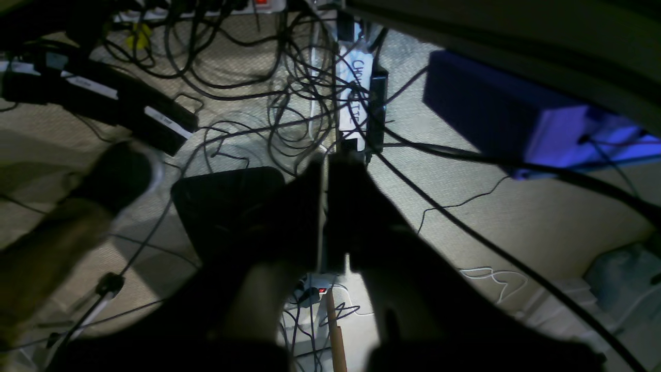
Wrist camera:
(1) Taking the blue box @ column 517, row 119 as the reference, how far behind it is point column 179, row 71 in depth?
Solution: Roughly 45.5 centimetres.
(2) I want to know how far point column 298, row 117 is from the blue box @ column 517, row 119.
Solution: Roughly 60.8 centimetres.
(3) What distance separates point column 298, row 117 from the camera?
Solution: Roughly 70.1 centimetres.
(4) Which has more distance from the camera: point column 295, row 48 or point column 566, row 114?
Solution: Point column 295, row 48.
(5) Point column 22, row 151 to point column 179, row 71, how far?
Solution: Roughly 43.0 centimetres.
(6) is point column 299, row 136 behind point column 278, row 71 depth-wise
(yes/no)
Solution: Yes.
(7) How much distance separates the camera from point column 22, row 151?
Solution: Roughly 64.0 centimetres.
